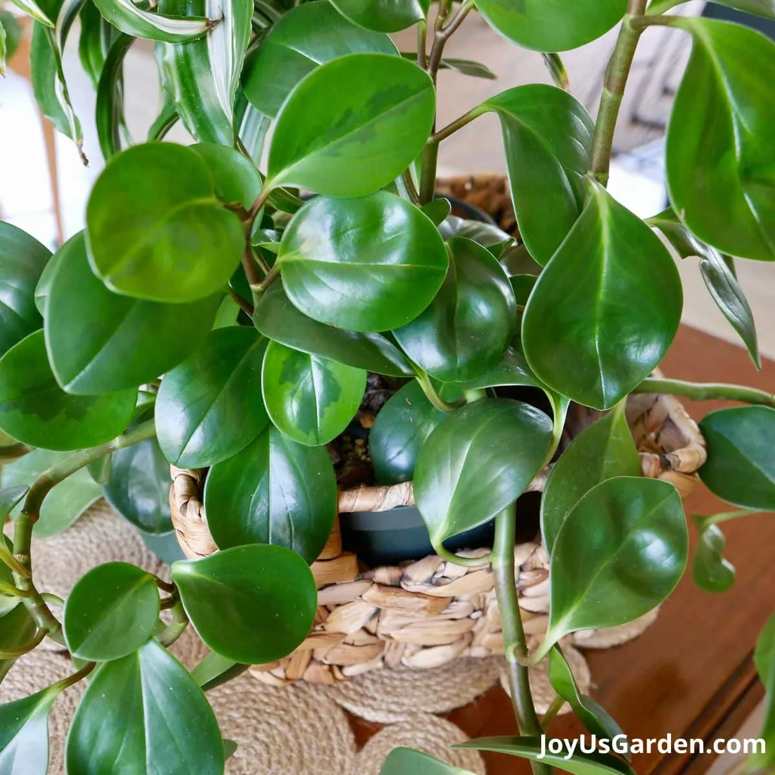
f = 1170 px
Operator: Determine the distance from the glossy green leaf seen at (x=602, y=307) to the green plant stem seen at (x=35, y=515).
Robot: around 0.240 metres
Operator: distance camera the woven basket planter seen at (x=433, y=584)
Robot: around 0.499 metres
Operator: Give the depth of the green plant stem seen at (x=35, y=515) relative to the camera.
Robot: around 0.471 metres
Operator: Checking: how far is the glossy green leaf seen at (x=602, y=307) from my camera right now?
Robot: around 0.428 metres
Operator: For this image, determine the depth of the spot at pixel (x=348, y=377).
Robot: around 0.445 metres
